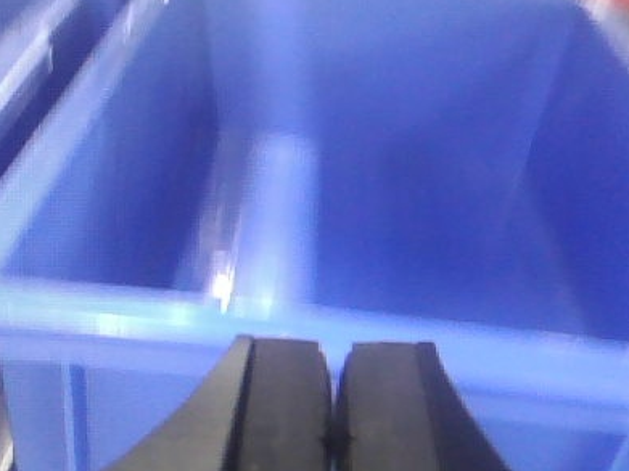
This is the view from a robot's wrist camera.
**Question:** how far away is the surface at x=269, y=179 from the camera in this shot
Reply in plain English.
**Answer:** The surface at x=269, y=179 is at a depth of 0.681 m.

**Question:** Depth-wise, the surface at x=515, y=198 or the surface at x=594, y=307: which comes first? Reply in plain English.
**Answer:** Of the surface at x=515, y=198 and the surface at x=594, y=307, the one in front from the camera's view is the surface at x=594, y=307.

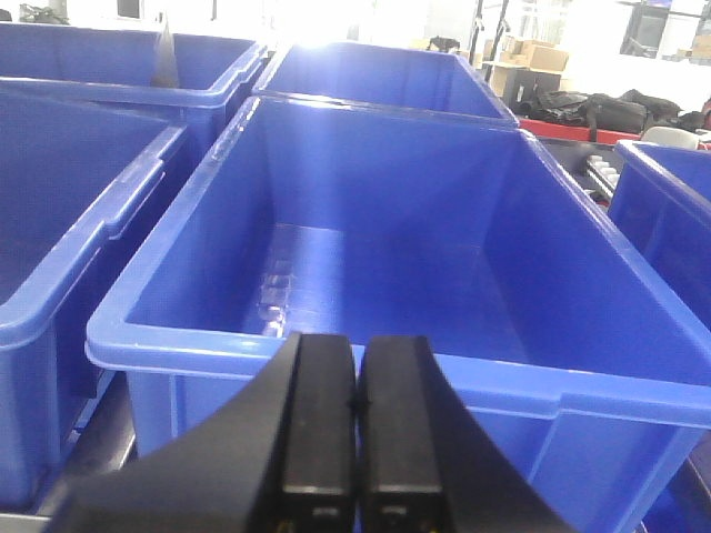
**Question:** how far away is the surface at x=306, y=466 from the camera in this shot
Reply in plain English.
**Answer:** The surface at x=306, y=466 is at a depth of 0.082 m.

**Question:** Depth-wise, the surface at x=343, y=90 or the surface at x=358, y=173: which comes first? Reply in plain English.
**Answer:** Of the surface at x=343, y=90 and the surface at x=358, y=173, the one in front from the camera's view is the surface at x=358, y=173.

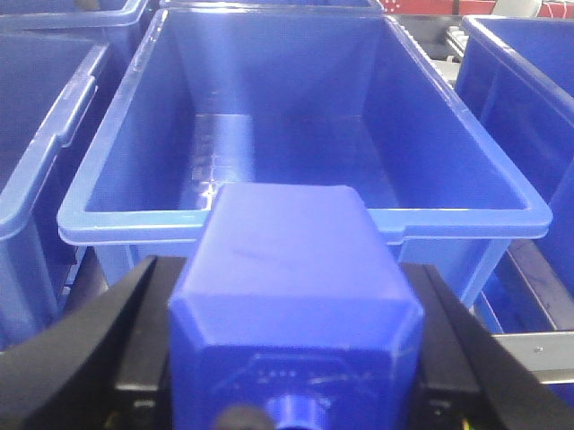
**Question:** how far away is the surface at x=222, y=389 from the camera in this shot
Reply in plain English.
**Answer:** The surface at x=222, y=389 is at a depth of 0.067 m.

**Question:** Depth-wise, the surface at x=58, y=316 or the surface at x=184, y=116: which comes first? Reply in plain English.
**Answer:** Of the surface at x=58, y=316 and the surface at x=184, y=116, the one in front from the camera's view is the surface at x=58, y=316.

